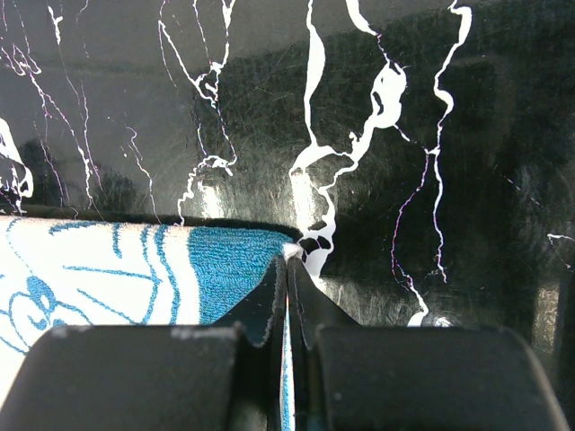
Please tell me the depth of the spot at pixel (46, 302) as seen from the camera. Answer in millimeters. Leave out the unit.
223
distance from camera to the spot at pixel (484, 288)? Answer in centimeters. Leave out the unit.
12.6
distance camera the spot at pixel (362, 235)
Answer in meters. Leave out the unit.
0.138
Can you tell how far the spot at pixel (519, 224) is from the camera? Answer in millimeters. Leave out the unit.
115
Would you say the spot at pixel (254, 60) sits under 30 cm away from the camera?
Yes
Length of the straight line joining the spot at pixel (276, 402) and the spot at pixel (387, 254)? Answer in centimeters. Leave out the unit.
8.4
